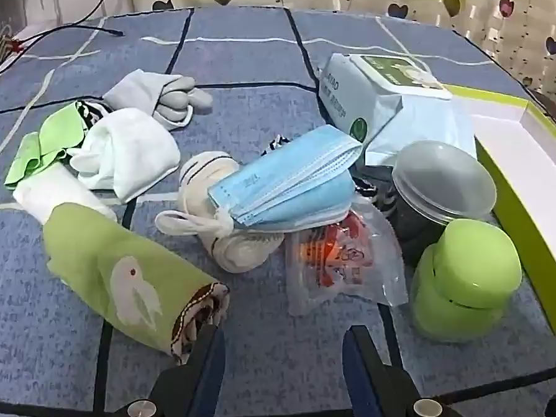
### How wide is the blue face mask at pixel (x=301, y=185) from the gripper's point of view? (in millimetres)
46mm

### Depth-wise, the blue face mask at pixel (x=301, y=185) or the green towel at pixel (x=156, y=297): which comes first?
the green towel

